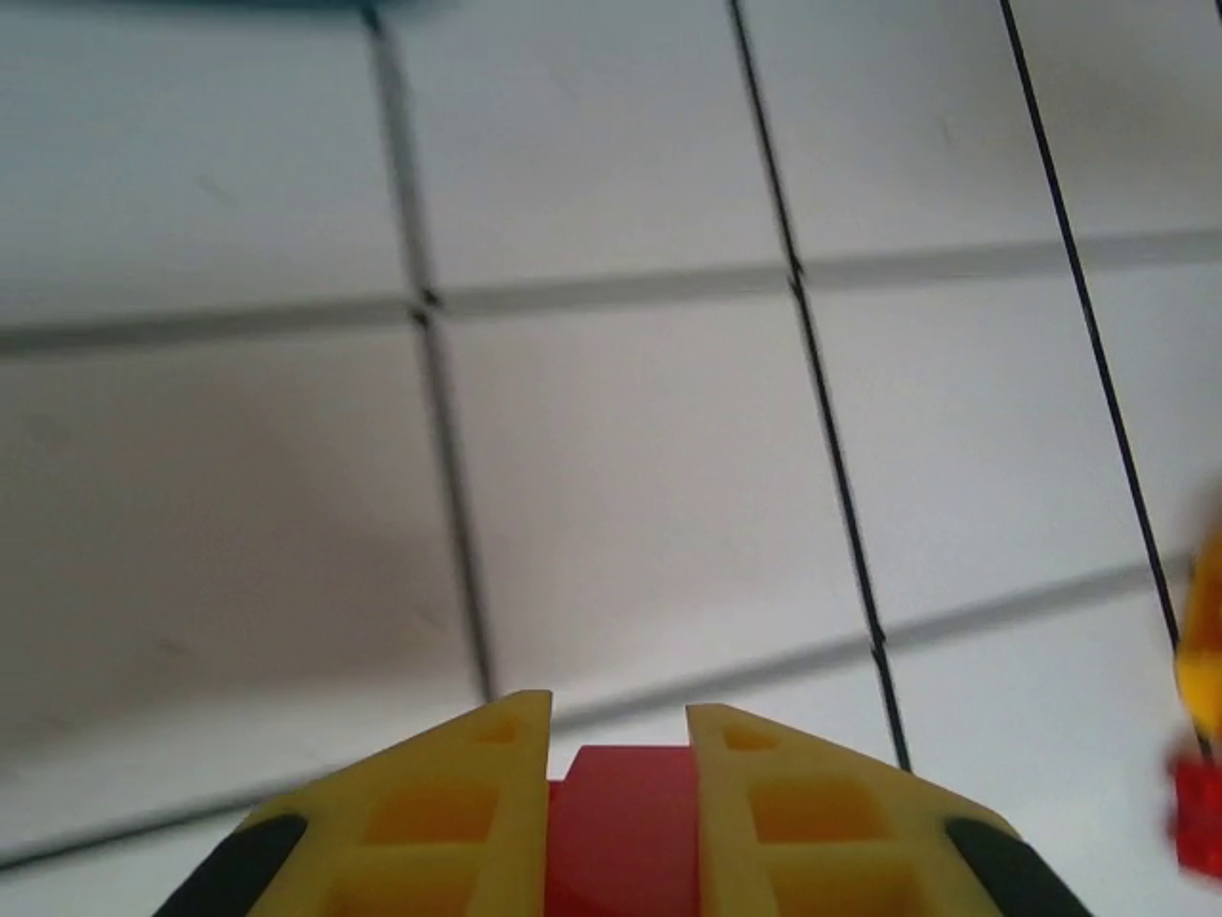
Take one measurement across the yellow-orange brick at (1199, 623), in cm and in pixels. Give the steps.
Actual size ≈ 5.1 cm
Edge pixels: (1199, 554), (1199, 728)
Size in the image = 728 - 554 = 174 px
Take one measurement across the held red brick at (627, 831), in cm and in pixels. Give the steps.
Actual size ≈ 1.2 cm
Edge pixels: (550, 831), (697, 831)
Size in the image = 697 - 550 = 147 px
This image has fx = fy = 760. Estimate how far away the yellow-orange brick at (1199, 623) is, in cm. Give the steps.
Distance from the camera = focal length * actual size / size in the image = 760 * 5.1 / 174 = 22.3 cm
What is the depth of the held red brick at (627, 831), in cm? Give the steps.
Distance from the camera = focal length * actual size / size in the image = 760 * 1.2 / 147 = 6.2 cm
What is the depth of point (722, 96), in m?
0.209
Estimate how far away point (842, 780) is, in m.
0.069
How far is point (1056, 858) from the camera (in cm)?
19.8
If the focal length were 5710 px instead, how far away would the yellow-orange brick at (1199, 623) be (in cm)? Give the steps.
Distance from the camera = focal length * actual size / size in the image = 5710 * 5.1 / 174 = 167.4 cm
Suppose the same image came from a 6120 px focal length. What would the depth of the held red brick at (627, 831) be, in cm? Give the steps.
Distance from the camera = focal length * actual size / size in the image = 6120 * 1.2 / 147 = 50.0 cm
